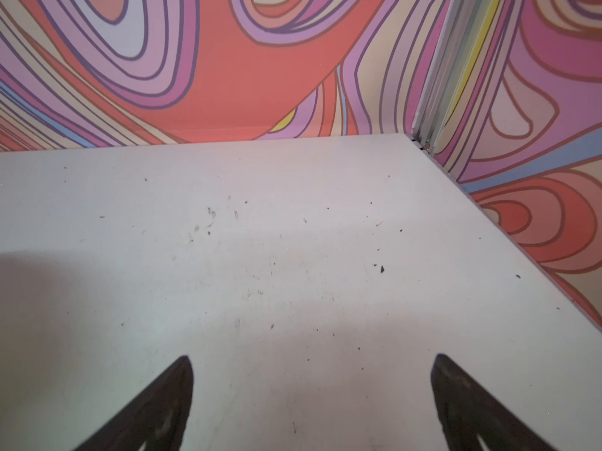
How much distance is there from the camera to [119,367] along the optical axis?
6.64 inches

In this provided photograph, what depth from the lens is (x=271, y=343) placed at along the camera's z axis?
0.177 metres

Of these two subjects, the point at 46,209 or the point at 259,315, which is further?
the point at 46,209

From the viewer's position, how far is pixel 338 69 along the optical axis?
36.9 centimetres

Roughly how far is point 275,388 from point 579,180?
0.335 metres

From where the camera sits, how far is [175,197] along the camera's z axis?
0.952 ft

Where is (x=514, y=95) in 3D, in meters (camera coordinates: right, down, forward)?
(0.261, -0.149, 0.293)

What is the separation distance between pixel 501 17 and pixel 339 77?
20.9 cm

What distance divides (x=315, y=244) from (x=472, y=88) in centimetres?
32.9

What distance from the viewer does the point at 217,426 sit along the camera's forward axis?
147 mm

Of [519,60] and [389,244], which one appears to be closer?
[389,244]

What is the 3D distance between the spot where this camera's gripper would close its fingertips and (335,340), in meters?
0.090

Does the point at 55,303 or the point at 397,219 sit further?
the point at 397,219

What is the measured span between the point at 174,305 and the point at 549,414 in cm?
25.7

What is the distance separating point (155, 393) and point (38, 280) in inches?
8.57

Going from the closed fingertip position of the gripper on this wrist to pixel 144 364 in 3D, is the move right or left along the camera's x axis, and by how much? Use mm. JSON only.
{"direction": "left", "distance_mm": 105}

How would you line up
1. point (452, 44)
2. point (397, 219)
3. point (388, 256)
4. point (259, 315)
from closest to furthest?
point (259, 315), point (388, 256), point (397, 219), point (452, 44)

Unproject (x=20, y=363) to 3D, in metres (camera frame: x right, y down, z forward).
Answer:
(-0.178, 0.082, 0.171)

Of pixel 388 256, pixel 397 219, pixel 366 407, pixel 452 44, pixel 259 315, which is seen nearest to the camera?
pixel 366 407

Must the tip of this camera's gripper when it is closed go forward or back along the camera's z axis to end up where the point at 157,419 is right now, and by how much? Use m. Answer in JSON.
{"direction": "back", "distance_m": 0.020}

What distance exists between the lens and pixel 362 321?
0.187m

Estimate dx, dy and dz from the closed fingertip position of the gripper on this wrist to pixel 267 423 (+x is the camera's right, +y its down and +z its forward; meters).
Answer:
(-0.023, 0.057, 0.052)

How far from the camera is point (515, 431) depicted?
5.8 cm

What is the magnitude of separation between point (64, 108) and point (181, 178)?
0.210 m

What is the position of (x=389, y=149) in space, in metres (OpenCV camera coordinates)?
(0.131, -0.106, 0.367)

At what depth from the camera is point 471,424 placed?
7.1 cm

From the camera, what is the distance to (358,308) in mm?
195
